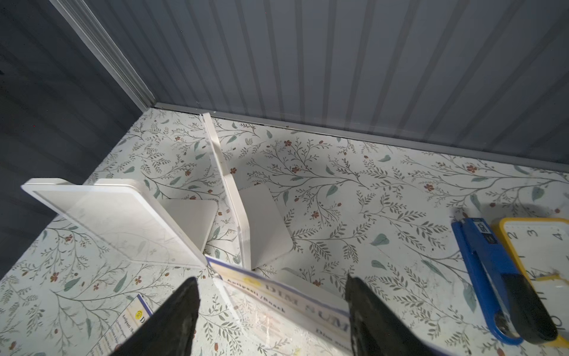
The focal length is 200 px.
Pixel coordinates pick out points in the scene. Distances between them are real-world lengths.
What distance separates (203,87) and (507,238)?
2.245 feet

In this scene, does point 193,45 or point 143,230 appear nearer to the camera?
point 143,230

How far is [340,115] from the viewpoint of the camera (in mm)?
488

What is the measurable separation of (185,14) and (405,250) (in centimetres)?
59.7

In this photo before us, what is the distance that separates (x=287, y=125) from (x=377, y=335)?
0.487m

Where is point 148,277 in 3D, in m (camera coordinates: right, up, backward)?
(-0.241, -0.180, -0.377)

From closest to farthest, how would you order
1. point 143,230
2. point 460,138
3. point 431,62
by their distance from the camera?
point 143,230 → point 431,62 → point 460,138

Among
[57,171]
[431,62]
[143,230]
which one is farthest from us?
[57,171]

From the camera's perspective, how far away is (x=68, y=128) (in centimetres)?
50.5

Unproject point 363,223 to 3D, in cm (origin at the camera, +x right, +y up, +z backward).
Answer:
(16.3, -8.4, -37.0)

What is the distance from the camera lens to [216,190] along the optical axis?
1.486 feet

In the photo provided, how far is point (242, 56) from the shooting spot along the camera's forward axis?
451 mm

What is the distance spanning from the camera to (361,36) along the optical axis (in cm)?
34.5

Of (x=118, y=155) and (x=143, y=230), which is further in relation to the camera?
(x=118, y=155)

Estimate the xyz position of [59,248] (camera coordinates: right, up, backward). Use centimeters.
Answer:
(-47.2, -15.1, -43.6)

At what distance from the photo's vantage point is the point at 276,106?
533 millimetres

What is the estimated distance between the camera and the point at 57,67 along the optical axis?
1.529 feet

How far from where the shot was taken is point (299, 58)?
413 mm

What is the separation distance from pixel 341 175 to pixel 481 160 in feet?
0.901

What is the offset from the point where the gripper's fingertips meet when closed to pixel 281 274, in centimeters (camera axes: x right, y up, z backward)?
(1.0, -11.0, -24.8)

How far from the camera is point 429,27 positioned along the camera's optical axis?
0.306m

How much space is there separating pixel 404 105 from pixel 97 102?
77.5 centimetres

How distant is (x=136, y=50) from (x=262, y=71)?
35.8 centimetres

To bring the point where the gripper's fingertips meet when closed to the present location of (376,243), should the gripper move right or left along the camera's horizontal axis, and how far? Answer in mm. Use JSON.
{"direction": "right", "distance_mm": 176}

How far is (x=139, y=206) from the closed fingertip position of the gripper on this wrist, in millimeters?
221

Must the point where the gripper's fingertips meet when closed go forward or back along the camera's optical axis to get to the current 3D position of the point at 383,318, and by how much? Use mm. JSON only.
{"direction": "back", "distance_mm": 28}

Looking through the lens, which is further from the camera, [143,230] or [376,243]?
[376,243]
